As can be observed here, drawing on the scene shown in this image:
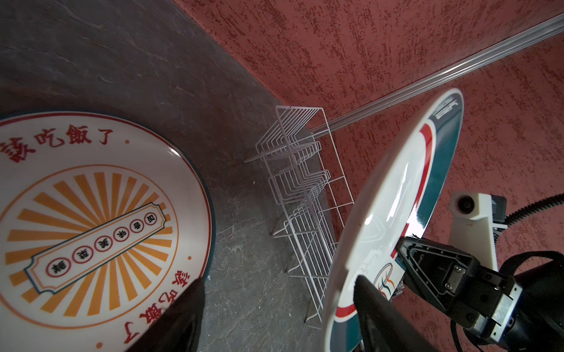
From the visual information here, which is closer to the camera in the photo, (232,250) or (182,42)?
(232,250)

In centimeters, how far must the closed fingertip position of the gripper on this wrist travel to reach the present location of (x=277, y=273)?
31.4

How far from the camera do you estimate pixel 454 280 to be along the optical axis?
8.44 inches

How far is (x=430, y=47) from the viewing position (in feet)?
1.88

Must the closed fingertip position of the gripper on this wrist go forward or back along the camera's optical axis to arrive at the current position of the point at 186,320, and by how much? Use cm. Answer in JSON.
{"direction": "back", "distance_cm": 1.8}

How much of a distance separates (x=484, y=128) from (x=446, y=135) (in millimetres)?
690

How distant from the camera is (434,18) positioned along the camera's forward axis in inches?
19.13

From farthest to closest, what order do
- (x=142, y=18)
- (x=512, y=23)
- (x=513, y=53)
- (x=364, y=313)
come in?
(x=513, y=53) > (x=512, y=23) > (x=142, y=18) > (x=364, y=313)

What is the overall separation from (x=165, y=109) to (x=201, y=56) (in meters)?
0.15

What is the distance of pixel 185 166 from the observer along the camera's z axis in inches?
9.69

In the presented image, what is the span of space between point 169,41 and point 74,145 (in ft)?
0.73

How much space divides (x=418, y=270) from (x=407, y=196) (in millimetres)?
95

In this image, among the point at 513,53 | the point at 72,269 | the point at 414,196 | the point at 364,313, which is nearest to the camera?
the point at 364,313

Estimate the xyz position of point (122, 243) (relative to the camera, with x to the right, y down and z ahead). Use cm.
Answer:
(-14.6, 5.9, 18.3)

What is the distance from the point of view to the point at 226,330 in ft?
0.85

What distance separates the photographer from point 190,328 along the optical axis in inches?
3.16

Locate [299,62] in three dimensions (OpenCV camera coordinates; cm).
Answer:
(5.5, -28.8, 54.3)

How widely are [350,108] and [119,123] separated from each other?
0.79 m

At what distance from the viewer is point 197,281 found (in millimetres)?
90

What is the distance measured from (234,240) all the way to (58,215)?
20.1 cm

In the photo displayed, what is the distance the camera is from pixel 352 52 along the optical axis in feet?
1.77

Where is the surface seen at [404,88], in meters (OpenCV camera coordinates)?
(0.463, -0.299, 0.733)

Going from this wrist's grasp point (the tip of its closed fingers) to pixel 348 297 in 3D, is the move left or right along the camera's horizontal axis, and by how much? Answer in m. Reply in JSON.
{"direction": "right", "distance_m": 0.045}

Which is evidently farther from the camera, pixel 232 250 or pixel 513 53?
pixel 513 53

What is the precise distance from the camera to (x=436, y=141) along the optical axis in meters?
0.16

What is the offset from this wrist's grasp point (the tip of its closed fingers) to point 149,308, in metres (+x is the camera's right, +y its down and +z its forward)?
(-0.120, 0.065, 0.089)

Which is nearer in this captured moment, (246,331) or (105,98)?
(105,98)
